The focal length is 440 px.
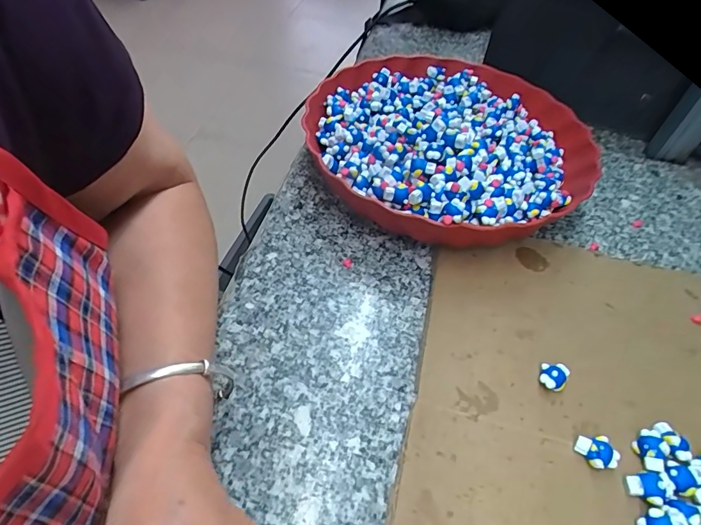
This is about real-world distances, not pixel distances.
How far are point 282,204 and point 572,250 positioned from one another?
24.5cm

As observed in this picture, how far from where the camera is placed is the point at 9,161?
136 mm

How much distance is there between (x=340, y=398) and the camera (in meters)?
0.270

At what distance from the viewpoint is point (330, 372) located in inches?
11.05

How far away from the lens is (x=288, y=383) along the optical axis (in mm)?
273

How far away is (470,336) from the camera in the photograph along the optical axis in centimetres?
29.9

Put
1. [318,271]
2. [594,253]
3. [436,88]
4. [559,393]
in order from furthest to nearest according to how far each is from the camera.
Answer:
[436,88]
[594,253]
[318,271]
[559,393]

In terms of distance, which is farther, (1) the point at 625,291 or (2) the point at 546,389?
(1) the point at 625,291

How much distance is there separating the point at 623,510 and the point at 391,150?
0.895 feet

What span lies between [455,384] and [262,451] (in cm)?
12.3

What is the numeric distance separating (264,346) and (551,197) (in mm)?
239

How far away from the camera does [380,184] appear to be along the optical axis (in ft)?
1.071

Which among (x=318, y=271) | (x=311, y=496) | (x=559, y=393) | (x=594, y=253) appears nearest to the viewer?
(x=311, y=496)

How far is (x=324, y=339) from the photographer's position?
29.4cm

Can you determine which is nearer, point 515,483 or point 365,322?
point 515,483

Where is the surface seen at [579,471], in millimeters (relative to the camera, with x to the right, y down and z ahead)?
(131, 119, 251)

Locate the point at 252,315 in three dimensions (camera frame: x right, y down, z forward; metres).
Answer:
(-0.067, 0.036, 0.301)

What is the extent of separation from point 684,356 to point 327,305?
0.250m

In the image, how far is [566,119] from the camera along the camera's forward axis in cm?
42.3

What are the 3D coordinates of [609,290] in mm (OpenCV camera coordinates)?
(200, 21, 340)

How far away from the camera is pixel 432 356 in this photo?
29.3 centimetres

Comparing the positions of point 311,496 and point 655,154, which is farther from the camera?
point 655,154

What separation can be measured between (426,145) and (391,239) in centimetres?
7.8
